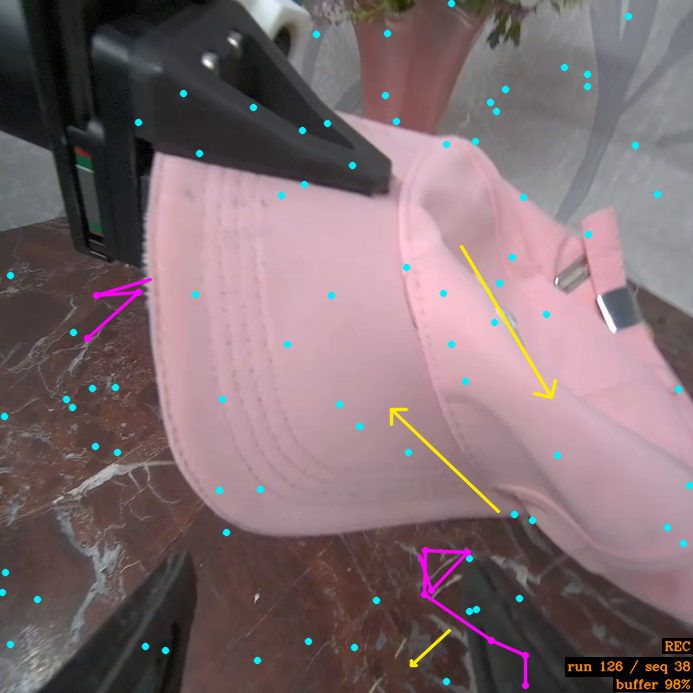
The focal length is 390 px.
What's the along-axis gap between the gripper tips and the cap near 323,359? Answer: That'd be 3.6 centimeters.
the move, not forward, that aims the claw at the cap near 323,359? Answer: Just 0.2 centimeters to the left and 3.5 centimeters up.
